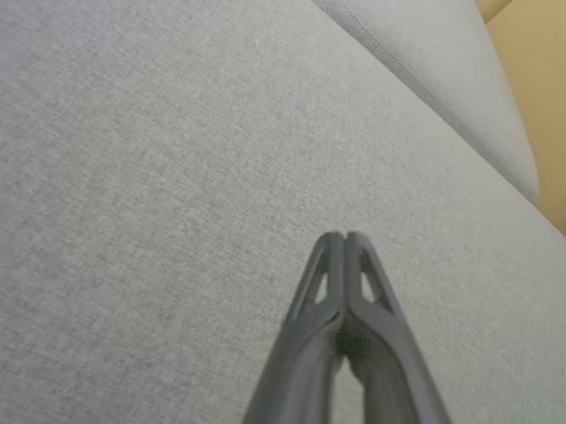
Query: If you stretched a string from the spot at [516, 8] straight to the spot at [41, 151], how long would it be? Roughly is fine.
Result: 1.58 metres
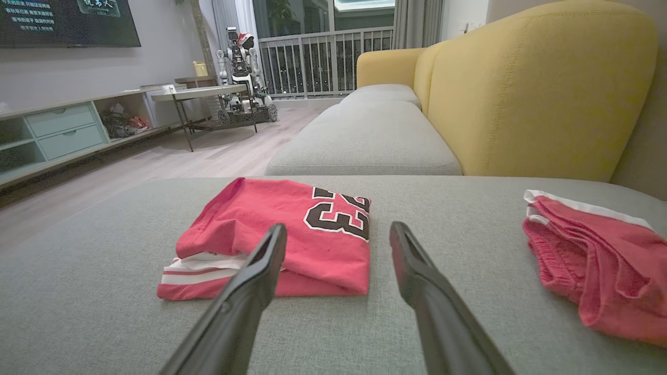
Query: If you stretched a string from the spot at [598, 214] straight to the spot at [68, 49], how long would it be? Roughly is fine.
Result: 3.14 metres
